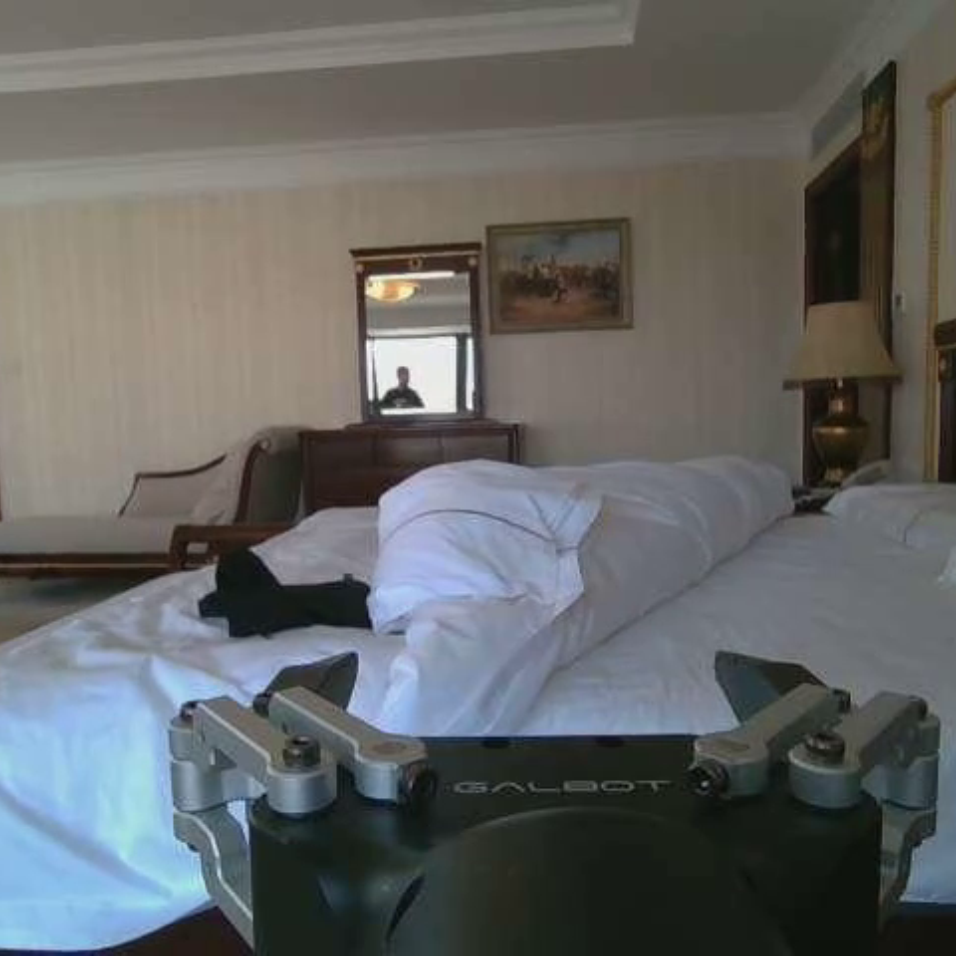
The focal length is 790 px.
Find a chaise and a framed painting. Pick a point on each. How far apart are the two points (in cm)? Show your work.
Chaise: pixel (249, 482), depth ≈ 395.5 cm
Framed painting: pixel (556, 273), depth ≈ 441.2 cm
Difference across the image ≈ 197.3 cm
Depth difference = 441.2 - 395.5 = 45.7 cm
Total distance = √(difference across the image² + depth difference²) = √(197.3² + 45.7²) = 202.5 cm
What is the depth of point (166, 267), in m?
4.617
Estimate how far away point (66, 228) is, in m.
4.638
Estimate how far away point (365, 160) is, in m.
4.452
